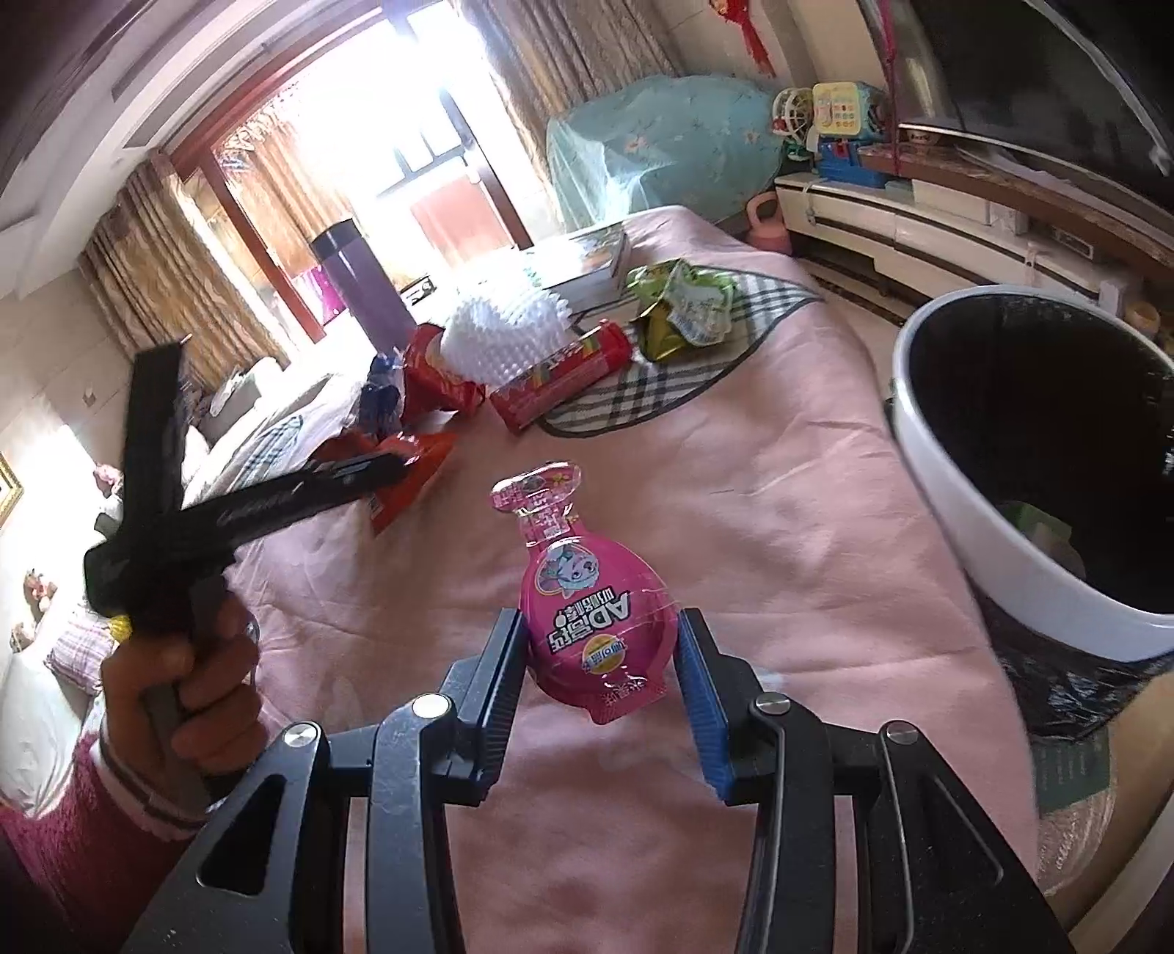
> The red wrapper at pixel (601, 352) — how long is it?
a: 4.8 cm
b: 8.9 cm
b: 8.9 cm
